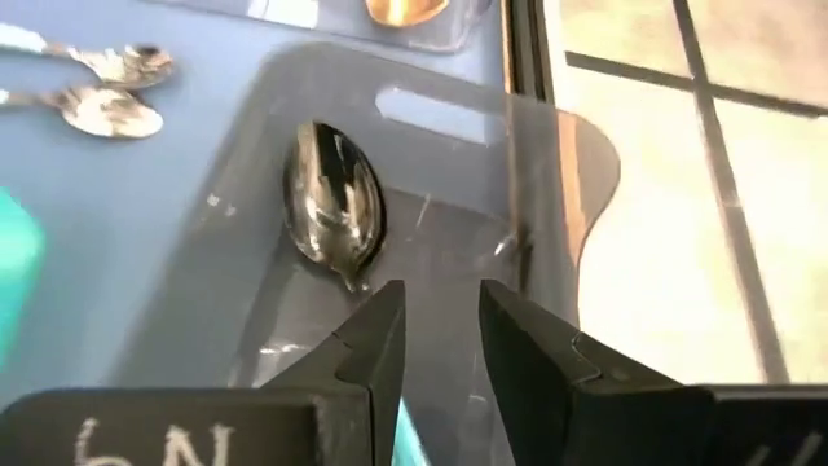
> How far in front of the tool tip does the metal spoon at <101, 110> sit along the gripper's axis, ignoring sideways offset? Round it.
0.13 metres or so.
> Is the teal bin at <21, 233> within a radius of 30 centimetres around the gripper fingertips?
yes
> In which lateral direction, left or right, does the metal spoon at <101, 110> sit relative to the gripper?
That's left.
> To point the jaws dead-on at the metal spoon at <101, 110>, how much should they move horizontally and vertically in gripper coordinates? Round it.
You'd move 0.17 metres to the left and 0.04 metres up.
